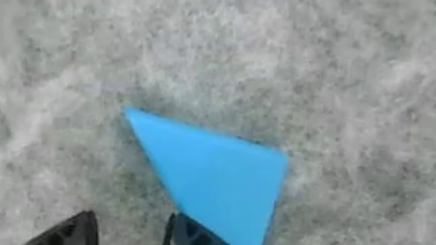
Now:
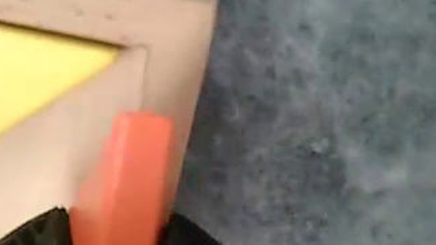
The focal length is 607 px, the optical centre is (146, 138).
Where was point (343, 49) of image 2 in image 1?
out of view
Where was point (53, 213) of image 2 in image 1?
out of view
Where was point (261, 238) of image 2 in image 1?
out of view
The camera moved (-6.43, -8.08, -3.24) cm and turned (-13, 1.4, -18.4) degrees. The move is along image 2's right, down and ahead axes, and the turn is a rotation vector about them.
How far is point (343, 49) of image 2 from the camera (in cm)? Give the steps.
Match in image 1: out of view, so can't triangulate
Estimated depth ≈ 12.4 cm
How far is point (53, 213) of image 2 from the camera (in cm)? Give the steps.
Match in image 1: out of view, so can't triangulate
Estimated depth ≈ 12.3 cm
